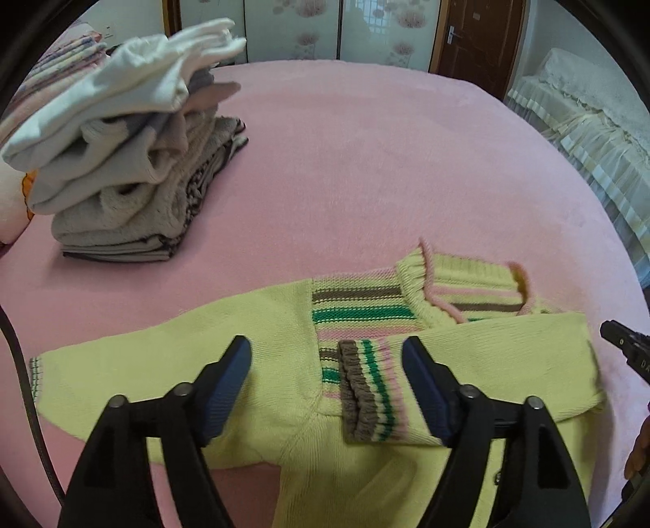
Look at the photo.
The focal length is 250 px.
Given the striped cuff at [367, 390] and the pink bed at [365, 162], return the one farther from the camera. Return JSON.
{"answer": "pink bed"}
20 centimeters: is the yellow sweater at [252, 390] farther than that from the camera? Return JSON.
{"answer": false}
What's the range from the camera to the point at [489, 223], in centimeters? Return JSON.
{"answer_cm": 24.0}
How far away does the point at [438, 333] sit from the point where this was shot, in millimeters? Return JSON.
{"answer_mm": 157}
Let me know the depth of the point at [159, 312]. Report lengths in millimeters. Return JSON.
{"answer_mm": 180}
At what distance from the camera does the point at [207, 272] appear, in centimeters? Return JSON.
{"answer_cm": 20.4}
